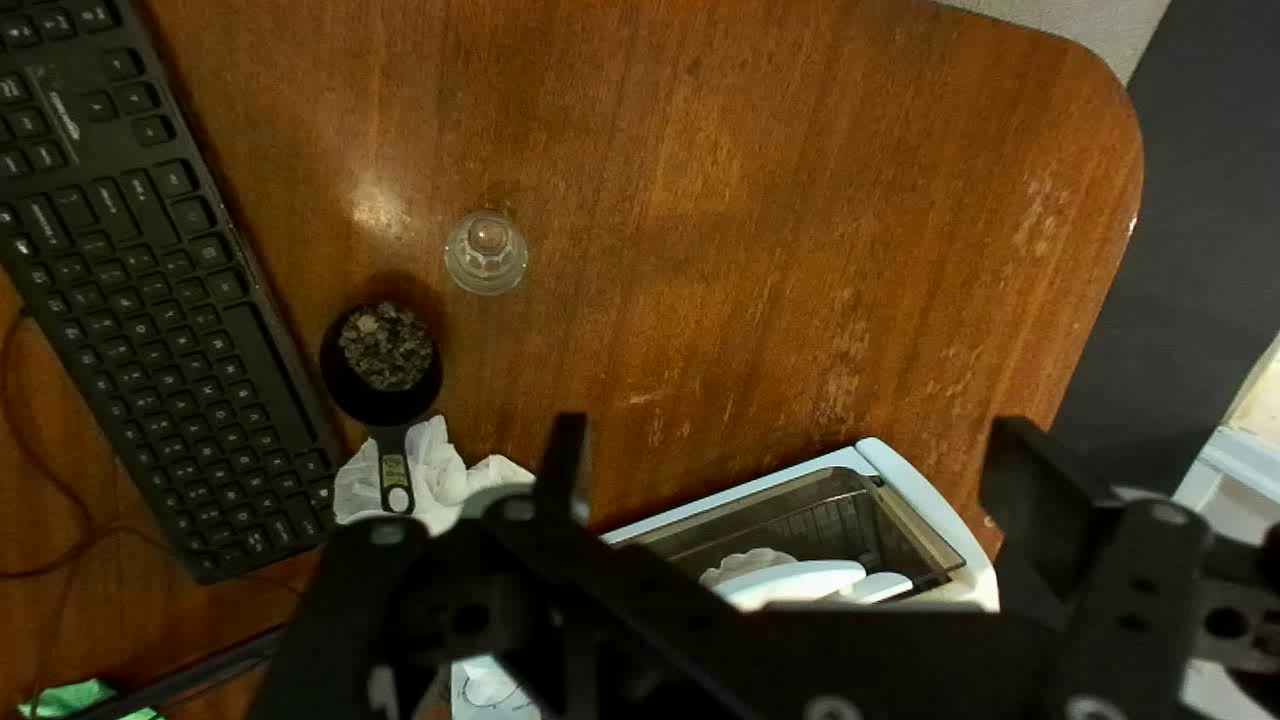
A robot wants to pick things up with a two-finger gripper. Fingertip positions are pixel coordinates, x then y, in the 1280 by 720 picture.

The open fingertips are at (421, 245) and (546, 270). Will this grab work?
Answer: Yes

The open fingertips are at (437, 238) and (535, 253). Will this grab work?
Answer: Yes

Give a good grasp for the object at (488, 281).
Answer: [[433, 242], [540, 251]]

